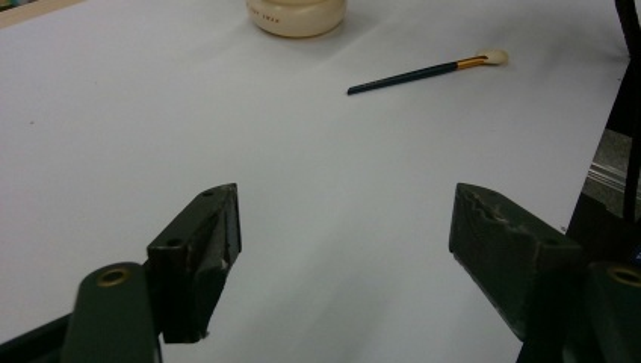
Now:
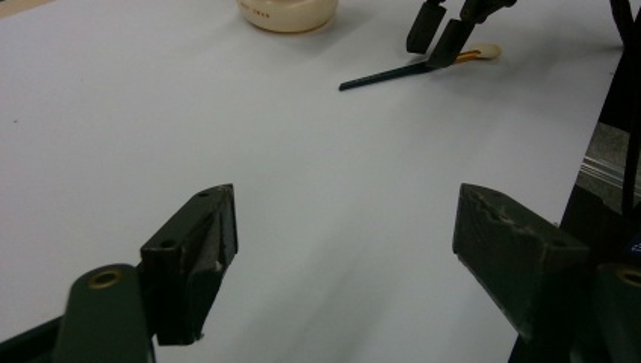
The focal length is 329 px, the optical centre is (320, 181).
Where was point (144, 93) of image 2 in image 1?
[155, 95]
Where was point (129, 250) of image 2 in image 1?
[135, 249]
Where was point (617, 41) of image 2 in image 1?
[624, 51]
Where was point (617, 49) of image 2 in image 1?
[625, 57]
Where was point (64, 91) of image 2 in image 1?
[78, 93]
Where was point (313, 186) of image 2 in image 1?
[321, 188]
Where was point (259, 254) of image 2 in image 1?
[267, 254]
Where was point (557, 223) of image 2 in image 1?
[564, 227]
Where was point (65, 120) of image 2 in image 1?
[79, 121]
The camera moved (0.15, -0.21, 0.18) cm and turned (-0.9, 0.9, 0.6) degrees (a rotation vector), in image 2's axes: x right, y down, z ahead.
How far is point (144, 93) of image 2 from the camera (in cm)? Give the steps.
Match in image 1: (155, 95)
Lens distortion: small
Without the rotation = (155, 95) rotated by (0.9, -0.9, -0.6) degrees = (147, 91)
Disparity in x = 147 - 144 = 3 px, too small to triangulate
Depth by eye ≈ 25.4 cm
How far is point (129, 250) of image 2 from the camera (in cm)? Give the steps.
Match in image 1: (135, 249)
Lens distortion: small
Without the rotation = (135, 249) rotated by (0.9, -0.9, -0.6) degrees = (129, 246)
Disparity in y = 246 - 250 = -4 px, too small to triangulate
Depth by eye ≈ 17.3 cm
